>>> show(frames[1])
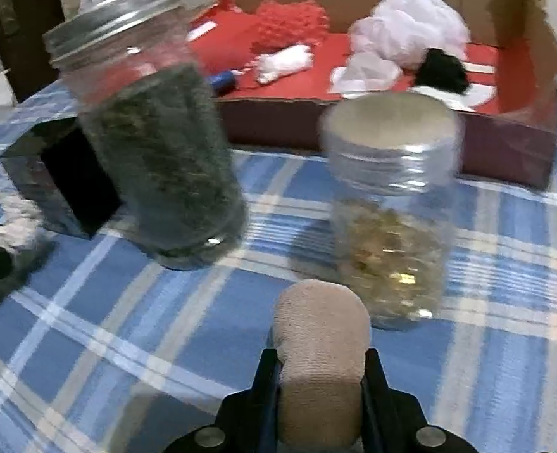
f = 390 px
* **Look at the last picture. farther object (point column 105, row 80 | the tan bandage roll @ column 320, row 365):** point column 105, row 80
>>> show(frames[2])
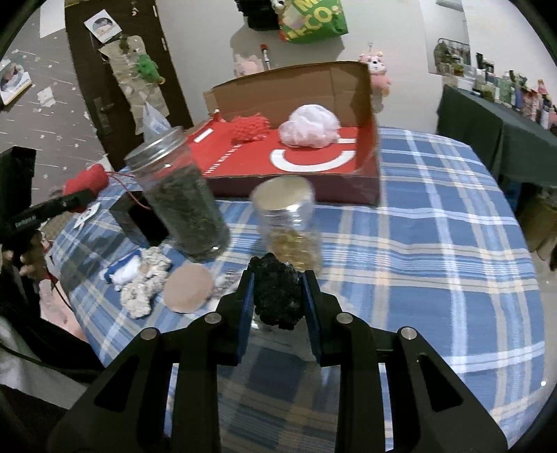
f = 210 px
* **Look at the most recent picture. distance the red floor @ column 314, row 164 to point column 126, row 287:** 28 centimetres
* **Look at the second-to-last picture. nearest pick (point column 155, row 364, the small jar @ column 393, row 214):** the small jar @ column 393, row 214
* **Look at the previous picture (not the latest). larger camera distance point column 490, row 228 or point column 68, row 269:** point column 68, row 269
